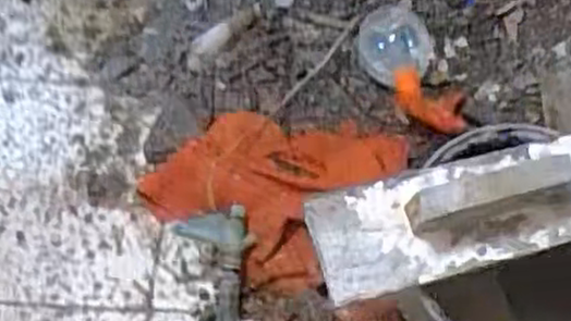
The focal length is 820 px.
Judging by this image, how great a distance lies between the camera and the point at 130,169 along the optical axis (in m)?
0.99

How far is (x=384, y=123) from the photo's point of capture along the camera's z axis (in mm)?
985

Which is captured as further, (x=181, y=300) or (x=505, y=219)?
(x=181, y=300)

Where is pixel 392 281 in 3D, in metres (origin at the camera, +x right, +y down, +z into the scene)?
(0.093, 0.104, 0.698)

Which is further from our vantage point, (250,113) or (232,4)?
(232,4)

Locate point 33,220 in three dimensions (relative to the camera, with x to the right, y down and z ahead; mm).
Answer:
(-287, 69, 959)

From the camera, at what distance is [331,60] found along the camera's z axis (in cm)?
105.4

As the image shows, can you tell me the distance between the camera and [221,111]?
3.367ft

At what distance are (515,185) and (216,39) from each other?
511 millimetres

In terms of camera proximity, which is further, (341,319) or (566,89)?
(566,89)

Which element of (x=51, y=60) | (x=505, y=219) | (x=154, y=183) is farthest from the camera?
(x=51, y=60)

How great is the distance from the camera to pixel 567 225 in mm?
735

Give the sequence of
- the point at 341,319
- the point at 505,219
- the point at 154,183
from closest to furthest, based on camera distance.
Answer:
the point at 505,219
the point at 341,319
the point at 154,183

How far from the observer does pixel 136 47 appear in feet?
3.60

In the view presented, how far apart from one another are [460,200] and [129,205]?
16.94 inches

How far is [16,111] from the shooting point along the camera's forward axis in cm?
104.8

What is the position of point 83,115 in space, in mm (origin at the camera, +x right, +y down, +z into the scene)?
(-249, -55, 1038)

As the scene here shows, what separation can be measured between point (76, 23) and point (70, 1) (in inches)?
1.73

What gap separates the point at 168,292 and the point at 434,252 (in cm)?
33.4

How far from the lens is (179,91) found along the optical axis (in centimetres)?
104.9

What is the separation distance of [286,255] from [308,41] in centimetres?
33.7

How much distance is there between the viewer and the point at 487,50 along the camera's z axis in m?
1.09

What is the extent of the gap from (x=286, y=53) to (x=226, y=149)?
0.616 ft
